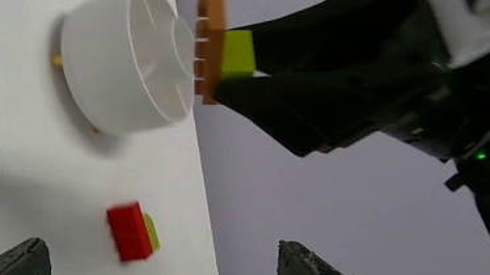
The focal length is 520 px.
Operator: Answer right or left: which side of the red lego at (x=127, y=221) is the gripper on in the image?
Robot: Right.
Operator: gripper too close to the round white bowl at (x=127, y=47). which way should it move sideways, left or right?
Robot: Right.
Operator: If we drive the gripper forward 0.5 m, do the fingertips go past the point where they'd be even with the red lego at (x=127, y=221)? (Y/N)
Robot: Y.
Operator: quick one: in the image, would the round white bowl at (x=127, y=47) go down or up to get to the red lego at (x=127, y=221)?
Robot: Down.
